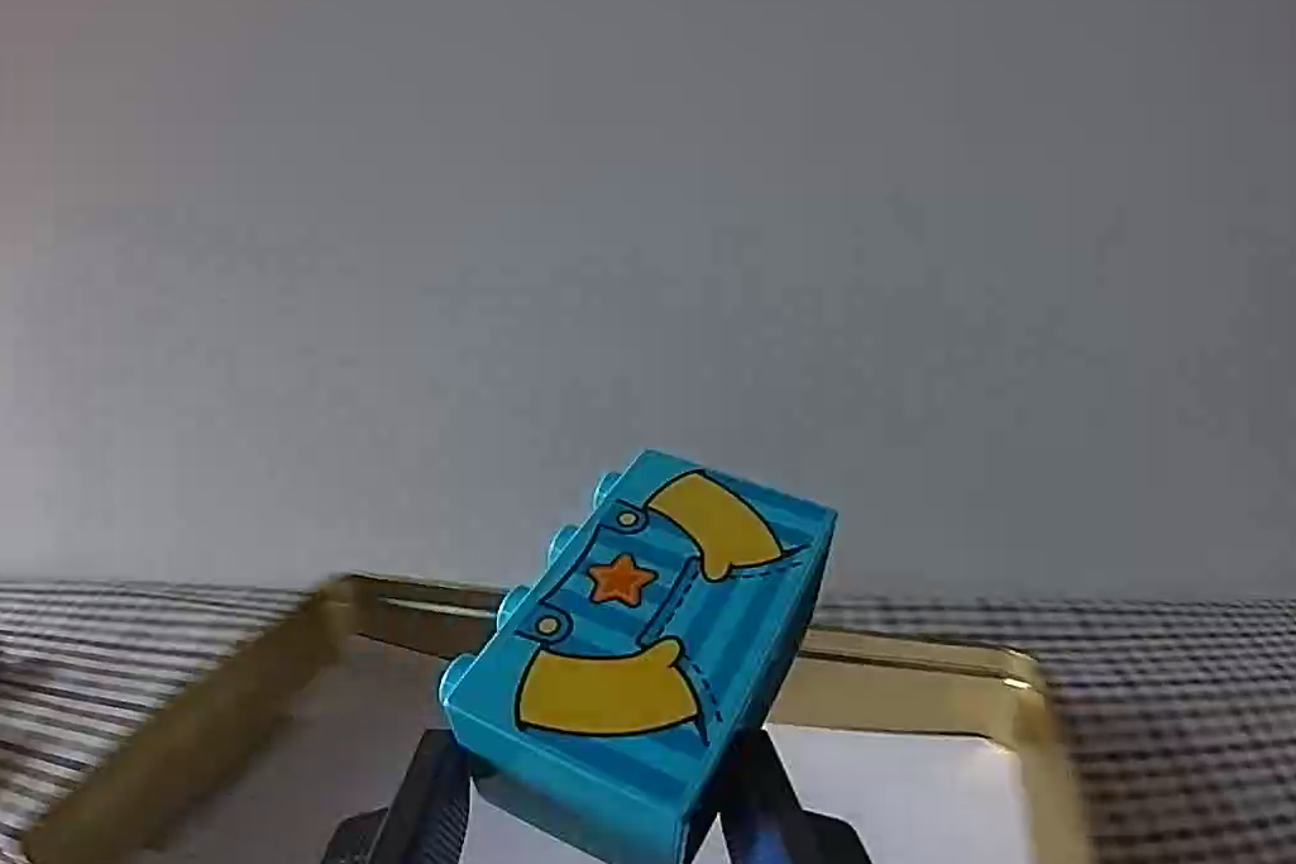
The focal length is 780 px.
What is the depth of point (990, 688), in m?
0.28
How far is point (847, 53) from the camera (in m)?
0.31
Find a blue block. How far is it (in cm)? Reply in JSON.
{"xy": [618, 674], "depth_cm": 11.3}
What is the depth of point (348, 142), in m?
0.36
